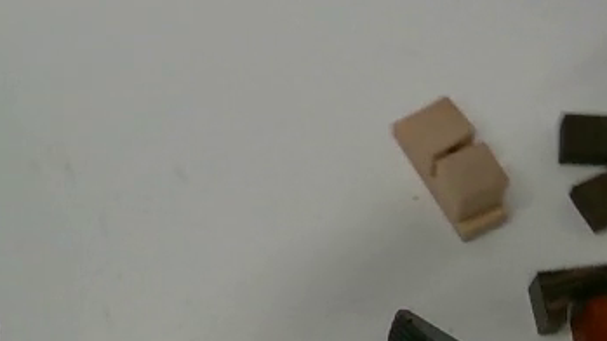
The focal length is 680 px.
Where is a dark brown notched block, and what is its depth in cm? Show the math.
Pixel: (586, 134)
Opposite edges: (586, 115), (586, 164)
Apparent span = 164 − 115 = 49 px
Actual span ≈ 3.0 cm
Distance from the camera = focal length × actual span / apparent span = 680 × 3.0 / 49 = 41.6 cm
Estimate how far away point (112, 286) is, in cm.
46.4
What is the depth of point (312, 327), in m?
0.42
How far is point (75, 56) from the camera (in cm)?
54.6
